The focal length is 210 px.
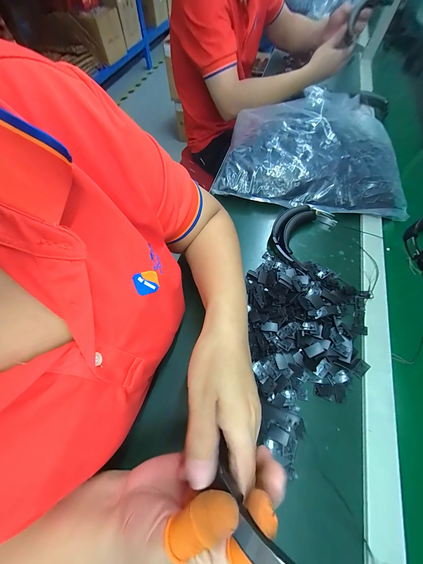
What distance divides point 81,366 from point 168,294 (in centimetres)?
10.4

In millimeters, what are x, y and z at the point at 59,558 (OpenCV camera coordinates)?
(-124, 226, 171)

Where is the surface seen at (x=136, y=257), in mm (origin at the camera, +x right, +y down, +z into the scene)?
(-70, -23, 196)

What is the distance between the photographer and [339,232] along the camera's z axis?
44.6cm

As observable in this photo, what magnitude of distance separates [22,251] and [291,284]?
346mm

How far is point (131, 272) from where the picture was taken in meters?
0.20

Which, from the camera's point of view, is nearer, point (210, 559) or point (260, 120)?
point (210, 559)

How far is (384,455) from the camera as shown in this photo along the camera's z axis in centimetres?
27.5

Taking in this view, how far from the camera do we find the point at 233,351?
0.573 ft

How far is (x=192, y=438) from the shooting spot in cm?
14.9

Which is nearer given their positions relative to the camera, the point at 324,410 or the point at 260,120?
the point at 324,410

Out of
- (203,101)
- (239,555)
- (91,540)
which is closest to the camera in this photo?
(239,555)

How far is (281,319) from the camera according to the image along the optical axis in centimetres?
34.0

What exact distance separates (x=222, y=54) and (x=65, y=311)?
764 mm

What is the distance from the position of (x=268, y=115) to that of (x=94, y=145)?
52.7 centimetres

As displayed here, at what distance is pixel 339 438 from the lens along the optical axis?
0.28 meters

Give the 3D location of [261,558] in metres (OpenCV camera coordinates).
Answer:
(0.028, 0.155, 0.117)

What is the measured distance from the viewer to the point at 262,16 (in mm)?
747

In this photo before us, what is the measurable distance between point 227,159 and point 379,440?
55.8 cm

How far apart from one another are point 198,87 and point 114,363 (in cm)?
86.4

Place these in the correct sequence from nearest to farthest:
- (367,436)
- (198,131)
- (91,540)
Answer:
(91,540) → (367,436) → (198,131)

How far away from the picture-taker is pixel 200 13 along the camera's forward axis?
1.772ft
